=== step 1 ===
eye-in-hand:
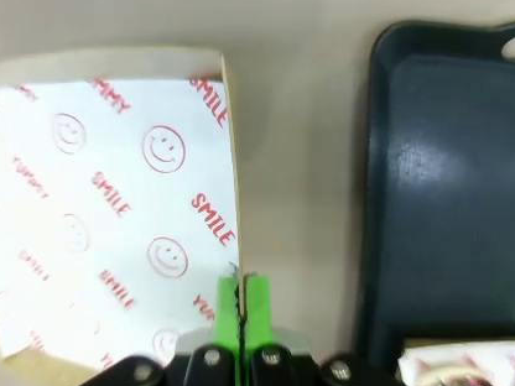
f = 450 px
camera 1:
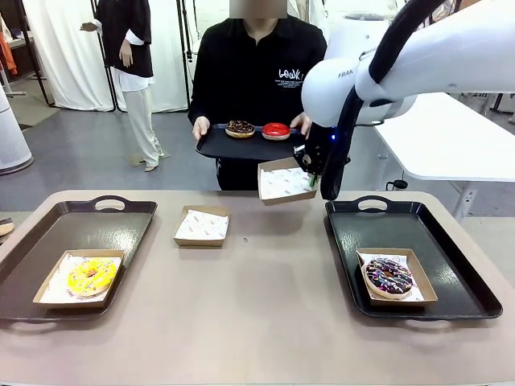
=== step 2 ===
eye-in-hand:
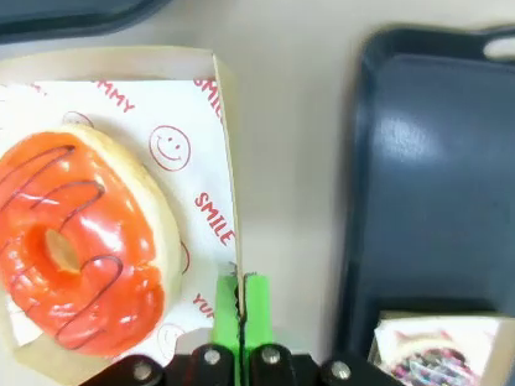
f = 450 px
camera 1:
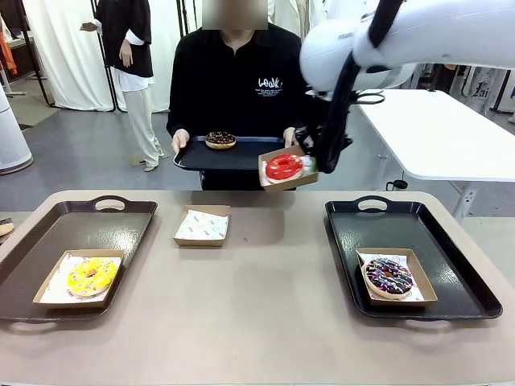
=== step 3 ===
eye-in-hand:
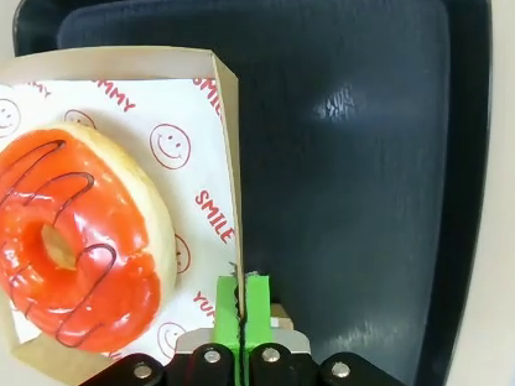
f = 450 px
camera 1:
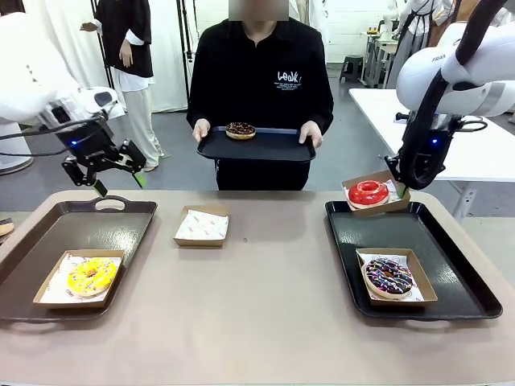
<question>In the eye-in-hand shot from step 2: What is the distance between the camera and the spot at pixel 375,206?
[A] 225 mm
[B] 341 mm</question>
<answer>B</answer>
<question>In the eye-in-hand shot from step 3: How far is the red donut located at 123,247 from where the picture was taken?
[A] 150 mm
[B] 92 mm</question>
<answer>A</answer>
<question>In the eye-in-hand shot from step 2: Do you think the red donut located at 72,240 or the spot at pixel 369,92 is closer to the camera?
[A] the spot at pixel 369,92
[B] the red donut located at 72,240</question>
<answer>B</answer>
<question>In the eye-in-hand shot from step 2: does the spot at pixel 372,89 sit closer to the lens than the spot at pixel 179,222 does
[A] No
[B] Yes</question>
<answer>A</answer>
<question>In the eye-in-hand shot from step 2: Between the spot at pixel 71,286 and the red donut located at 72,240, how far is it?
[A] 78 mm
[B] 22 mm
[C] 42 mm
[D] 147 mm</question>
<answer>B</answer>
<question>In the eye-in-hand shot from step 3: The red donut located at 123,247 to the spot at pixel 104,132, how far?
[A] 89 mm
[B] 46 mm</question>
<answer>B</answer>
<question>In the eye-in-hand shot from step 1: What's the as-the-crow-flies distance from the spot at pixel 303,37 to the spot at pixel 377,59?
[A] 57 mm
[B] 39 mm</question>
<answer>A</answer>
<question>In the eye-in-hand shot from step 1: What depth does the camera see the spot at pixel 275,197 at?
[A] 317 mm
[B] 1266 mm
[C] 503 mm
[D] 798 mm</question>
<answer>A</answer>
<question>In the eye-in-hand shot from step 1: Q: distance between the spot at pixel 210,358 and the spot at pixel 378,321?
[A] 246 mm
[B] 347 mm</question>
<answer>A</answer>
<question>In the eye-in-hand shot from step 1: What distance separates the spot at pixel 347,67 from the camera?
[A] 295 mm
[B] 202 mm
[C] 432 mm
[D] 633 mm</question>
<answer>A</answer>
